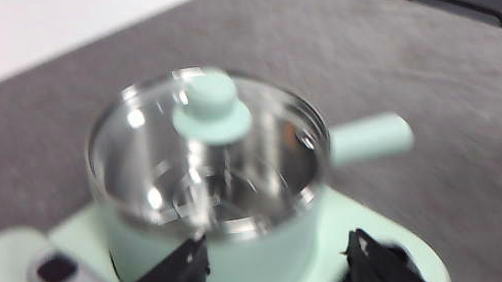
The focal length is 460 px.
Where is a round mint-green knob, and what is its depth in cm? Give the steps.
Position in the image: (212, 118)
Opposite edges: (191, 80), (224, 144)
Size in pixels = sqrt((224 - 191)**2 + (144 - 80)**2) = 72 px
Physical size ~ 4.5 cm
Depth = focal length * physical size / size in pixels = 460 * 4.5 / 72 = 28.8 cm
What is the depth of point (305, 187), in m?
0.276
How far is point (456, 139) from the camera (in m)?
0.554
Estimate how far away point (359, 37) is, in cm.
74.6
